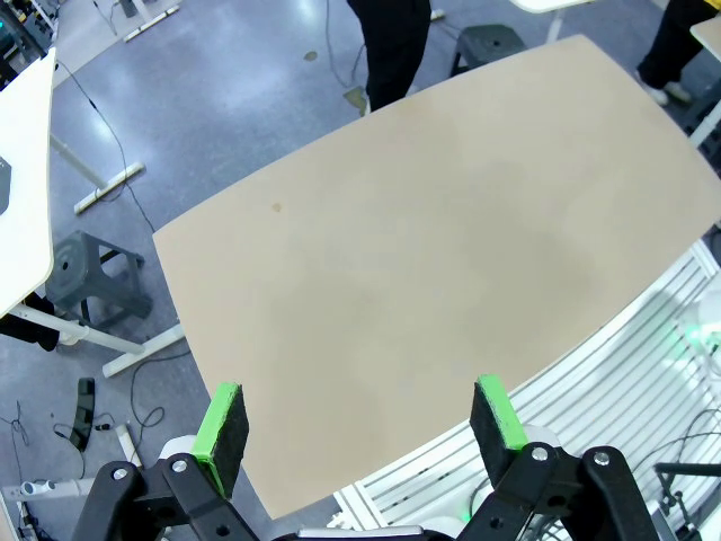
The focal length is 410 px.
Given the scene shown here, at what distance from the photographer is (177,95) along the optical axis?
2.131 m

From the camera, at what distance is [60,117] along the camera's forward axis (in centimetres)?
227.3

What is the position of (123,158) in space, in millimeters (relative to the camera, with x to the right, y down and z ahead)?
(-1362, -691, 2020)

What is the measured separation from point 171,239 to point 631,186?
951 millimetres

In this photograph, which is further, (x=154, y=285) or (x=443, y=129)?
(x=154, y=285)

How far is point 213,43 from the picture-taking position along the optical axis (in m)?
2.264

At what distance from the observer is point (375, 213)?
735 millimetres

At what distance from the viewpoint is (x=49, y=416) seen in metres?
1.583

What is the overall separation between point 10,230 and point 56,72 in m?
2.859

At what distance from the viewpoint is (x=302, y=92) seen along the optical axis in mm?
2002

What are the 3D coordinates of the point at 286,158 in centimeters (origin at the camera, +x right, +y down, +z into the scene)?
(-14.8, -24.3, 79.9)

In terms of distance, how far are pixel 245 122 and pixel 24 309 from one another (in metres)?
1.444

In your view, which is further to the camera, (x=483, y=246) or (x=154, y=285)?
(x=154, y=285)

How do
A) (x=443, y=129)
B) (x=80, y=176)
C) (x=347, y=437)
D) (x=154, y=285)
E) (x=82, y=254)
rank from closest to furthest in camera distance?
(x=347, y=437) → (x=443, y=129) → (x=82, y=254) → (x=154, y=285) → (x=80, y=176)

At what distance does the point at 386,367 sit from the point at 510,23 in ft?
7.897

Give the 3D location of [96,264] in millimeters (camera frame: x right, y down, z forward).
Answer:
(-1050, -56, 1401)

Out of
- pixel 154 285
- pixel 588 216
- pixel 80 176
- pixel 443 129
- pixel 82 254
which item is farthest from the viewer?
pixel 80 176

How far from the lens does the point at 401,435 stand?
606 millimetres

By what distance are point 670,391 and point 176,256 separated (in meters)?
1.085

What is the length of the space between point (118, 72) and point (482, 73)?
2.695 m

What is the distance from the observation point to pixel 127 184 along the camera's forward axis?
6.401 ft

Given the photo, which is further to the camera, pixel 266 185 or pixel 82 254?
pixel 82 254

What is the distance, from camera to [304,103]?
1.976m
